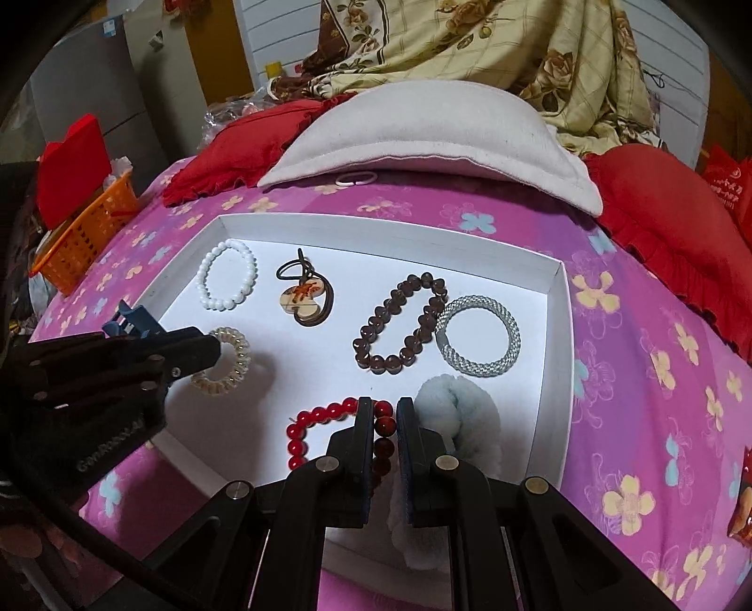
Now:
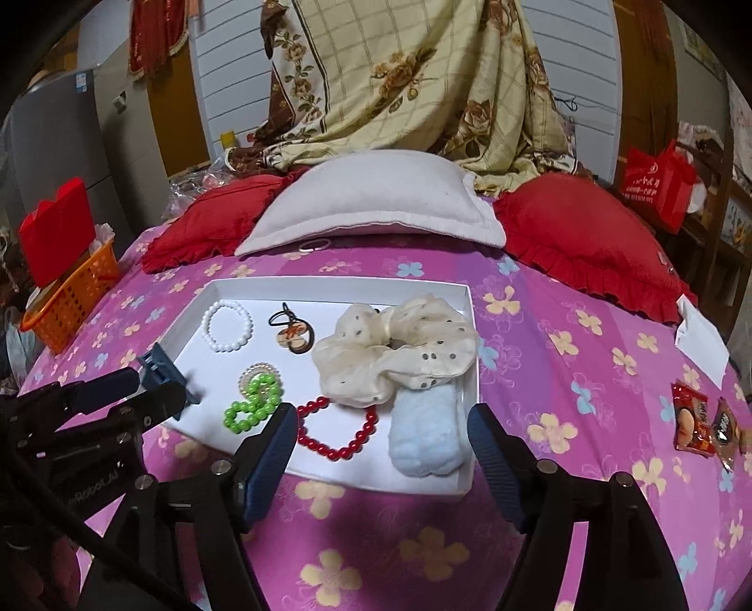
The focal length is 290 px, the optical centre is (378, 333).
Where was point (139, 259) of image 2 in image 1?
[161, 192]
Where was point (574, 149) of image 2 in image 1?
[657, 128]
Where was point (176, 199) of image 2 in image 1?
[210, 129]
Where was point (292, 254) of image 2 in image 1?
[326, 188]
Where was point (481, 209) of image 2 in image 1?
[573, 163]
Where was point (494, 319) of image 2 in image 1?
[586, 316]
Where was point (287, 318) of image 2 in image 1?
[300, 271]
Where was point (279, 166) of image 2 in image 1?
[327, 95]
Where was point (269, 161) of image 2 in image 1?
[317, 90]
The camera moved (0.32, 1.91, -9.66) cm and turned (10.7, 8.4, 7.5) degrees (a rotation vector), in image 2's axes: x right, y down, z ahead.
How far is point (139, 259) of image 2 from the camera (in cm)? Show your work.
Same point in image 1: (161, 192)
Lens distortion: too large to triangulate
Estimated depth ≈ 54.5 cm
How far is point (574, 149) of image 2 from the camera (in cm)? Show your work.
Same point in image 1: (657, 128)
Lens distortion: too large to triangulate
Estimated depth ≈ 74.5 cm
